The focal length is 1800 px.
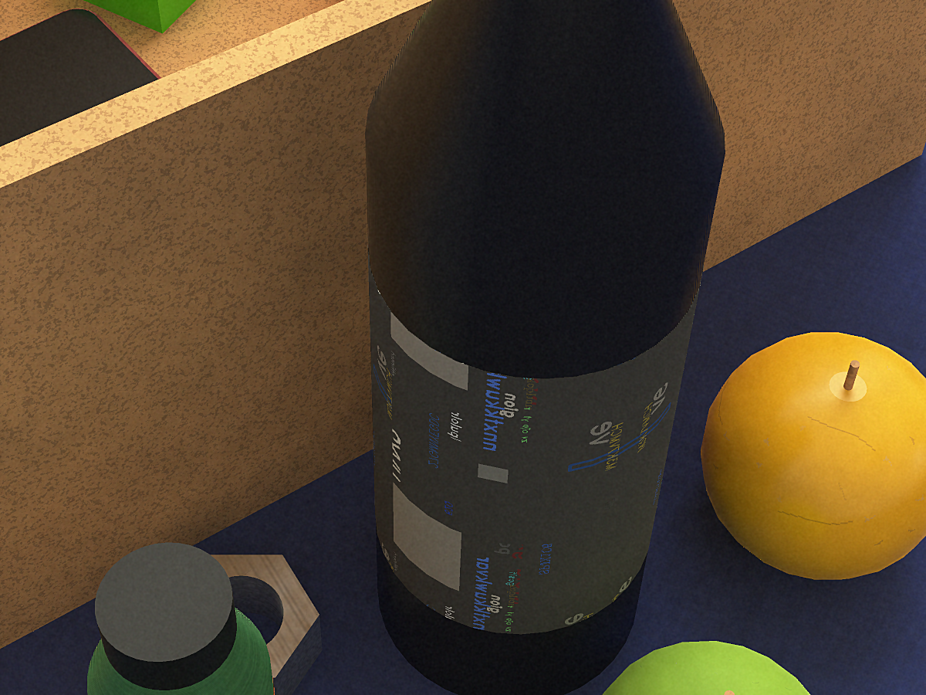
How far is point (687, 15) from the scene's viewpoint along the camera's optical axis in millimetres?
496

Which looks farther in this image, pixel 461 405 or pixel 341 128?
pixel 341 128

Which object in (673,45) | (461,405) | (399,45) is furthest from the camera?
(399,45)

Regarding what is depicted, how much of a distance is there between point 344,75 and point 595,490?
4.53 inches

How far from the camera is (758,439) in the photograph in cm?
49.3

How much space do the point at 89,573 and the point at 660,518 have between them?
169 mm

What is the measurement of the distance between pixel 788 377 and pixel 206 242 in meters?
0.17

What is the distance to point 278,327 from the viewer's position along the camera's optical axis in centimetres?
48.3

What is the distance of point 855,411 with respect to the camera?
0.49 metres

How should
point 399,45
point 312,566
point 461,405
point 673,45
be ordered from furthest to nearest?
point 312,566 → point 399,45 → point 461,405 → point 673,45

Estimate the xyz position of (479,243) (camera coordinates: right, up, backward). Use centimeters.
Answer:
(0.3, 2.1, -35.7)

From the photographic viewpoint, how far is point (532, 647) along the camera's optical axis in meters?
0.48

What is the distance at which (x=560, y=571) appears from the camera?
44.9 centimetres

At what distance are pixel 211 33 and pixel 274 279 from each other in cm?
22.6

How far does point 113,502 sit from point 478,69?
0.20 m

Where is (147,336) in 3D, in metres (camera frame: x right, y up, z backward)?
(-0.079, 0.003, -0.453)

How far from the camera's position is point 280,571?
0.50 metres

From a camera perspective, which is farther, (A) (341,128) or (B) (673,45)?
(A) (341,128)

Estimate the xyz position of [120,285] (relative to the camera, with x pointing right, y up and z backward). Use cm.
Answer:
(-8.2, 1.5, -43.4)

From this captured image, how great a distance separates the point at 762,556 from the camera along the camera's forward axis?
50.9 cm

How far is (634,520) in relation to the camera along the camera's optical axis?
1.483 ft

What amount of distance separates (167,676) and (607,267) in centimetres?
13.1
